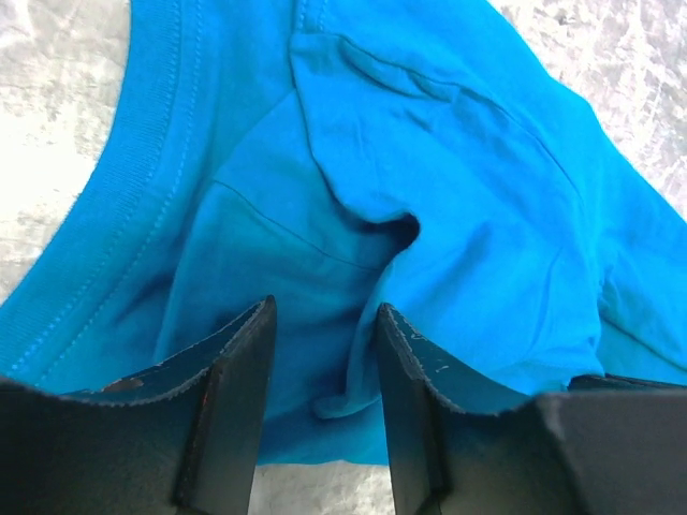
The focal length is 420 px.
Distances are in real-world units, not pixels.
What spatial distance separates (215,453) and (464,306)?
4.52 inches

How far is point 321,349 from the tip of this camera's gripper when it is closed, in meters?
0.018

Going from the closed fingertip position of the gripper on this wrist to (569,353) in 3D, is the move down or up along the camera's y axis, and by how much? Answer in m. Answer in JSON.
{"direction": "down", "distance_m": 0.026}

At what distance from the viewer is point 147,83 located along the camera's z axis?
0.130 m

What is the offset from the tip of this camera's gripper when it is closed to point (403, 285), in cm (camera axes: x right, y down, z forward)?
(2.9, -0.8, 1.2)

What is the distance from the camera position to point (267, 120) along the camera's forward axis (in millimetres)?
149

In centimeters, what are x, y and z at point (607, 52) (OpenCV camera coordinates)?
(17.1, -13.4, 26.7)

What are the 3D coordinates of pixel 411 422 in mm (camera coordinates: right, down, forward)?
(12, 28, 73)

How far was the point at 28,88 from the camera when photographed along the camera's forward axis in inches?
4.65

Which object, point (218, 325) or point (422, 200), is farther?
point (422, 200)

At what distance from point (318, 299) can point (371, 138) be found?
0.220 ft

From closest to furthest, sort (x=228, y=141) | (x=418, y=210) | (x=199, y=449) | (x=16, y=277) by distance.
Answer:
(x=199, y=449), (x=16, y=277), (x=228, y=141), (x=418, y=210)

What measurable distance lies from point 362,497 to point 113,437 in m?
0.163

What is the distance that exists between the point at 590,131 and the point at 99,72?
0.220m

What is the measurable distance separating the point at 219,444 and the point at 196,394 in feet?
0.059

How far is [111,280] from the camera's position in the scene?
12.5cm

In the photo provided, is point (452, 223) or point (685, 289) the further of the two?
point (685, 289)

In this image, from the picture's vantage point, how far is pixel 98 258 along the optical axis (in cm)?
12.3

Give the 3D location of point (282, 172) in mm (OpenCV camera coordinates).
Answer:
(-21, -32, 151)

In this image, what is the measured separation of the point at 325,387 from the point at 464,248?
0.080 metres

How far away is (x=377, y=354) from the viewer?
0.469 ft

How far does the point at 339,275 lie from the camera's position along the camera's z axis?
16.1 cm

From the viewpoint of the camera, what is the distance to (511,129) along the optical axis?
185 millimetres

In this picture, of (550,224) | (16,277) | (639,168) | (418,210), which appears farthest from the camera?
(639,168)

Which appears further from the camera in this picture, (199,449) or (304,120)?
(304,120)

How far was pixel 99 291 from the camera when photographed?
123 millimetres

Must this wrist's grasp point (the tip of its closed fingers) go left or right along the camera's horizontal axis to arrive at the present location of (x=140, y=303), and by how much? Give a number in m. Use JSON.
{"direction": "left", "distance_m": 0.058}
